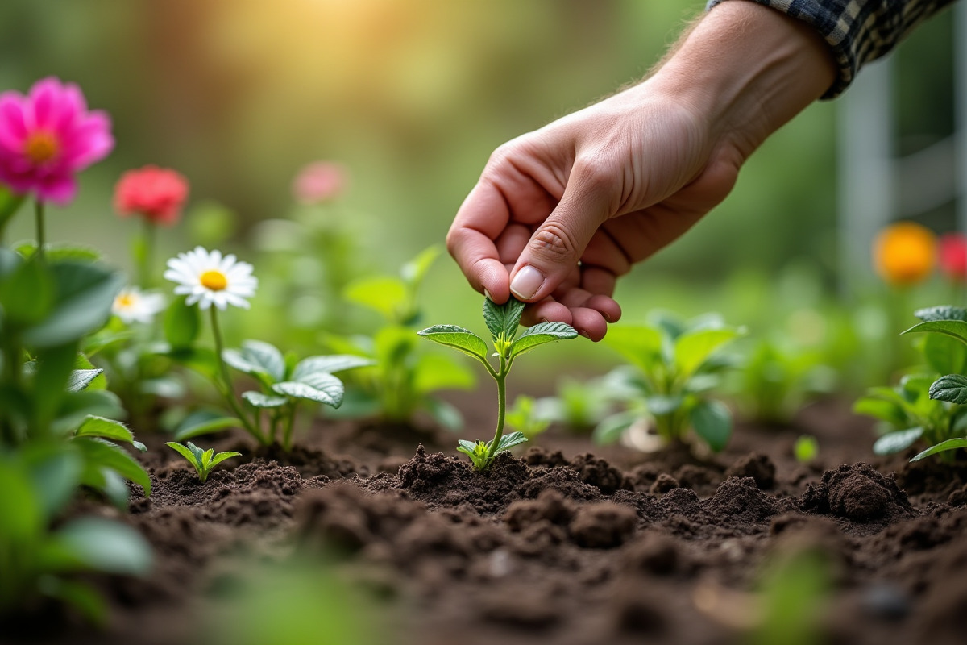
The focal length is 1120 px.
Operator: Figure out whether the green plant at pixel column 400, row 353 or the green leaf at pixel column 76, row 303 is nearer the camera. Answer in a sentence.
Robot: The nearer one is the green leaf.
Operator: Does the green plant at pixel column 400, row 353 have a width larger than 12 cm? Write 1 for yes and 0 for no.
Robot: 0
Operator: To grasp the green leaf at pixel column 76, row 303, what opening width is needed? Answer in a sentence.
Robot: I'd put it at 3.4 cm.
